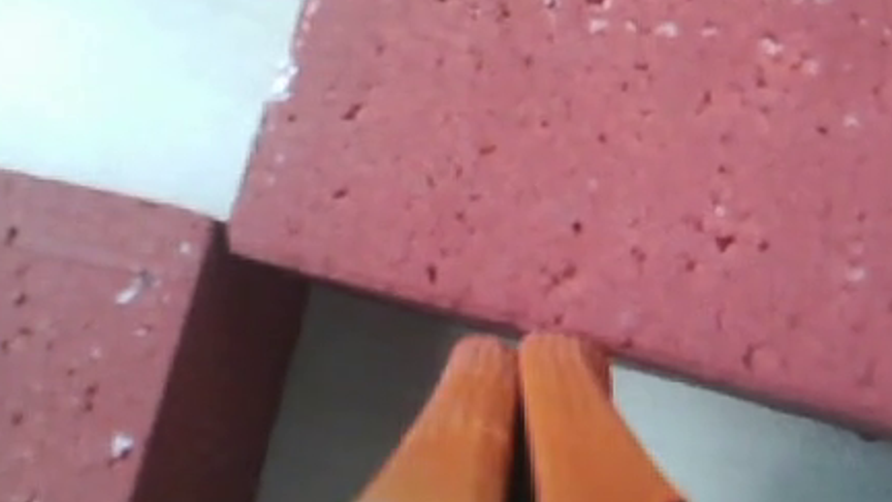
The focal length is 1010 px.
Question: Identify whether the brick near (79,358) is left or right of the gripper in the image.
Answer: Going by the photo, left.

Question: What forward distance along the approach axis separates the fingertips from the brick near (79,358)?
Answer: 0.007 metres forward.

